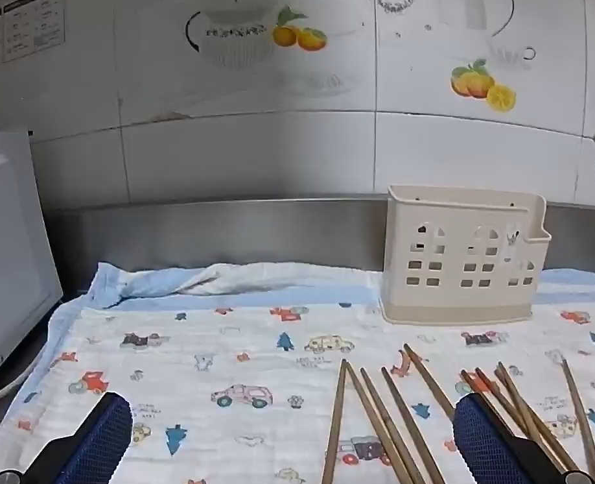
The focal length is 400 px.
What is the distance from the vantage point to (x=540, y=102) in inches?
18.47

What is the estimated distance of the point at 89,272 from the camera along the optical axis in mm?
527

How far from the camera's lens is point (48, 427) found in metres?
0.278

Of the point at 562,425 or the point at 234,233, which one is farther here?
the point at 234,233

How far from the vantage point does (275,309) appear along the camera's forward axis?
0.469 m

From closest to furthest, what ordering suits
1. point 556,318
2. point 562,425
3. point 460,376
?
point 562,425 → point 460,376 → point 556,318

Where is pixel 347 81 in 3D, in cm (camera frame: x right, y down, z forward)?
(6.2, -20.1, 47.0)

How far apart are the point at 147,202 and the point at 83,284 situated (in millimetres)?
161

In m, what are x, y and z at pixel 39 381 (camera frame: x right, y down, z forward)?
(-0.267, 0.137, 0.332)

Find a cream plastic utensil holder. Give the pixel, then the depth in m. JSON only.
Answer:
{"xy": [463, 266], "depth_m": 0.402}

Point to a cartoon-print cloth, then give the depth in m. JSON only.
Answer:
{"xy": [210, 381], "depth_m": 0.349}

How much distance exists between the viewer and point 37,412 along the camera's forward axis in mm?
287

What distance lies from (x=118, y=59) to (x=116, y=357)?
14.65 inches

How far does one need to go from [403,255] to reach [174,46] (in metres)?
0.375

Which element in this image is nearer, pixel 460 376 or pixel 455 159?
pixel 460 376

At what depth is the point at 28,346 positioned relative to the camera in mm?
394

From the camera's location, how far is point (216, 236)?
511 mm

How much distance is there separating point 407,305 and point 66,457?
1.318 feet

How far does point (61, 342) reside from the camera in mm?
396
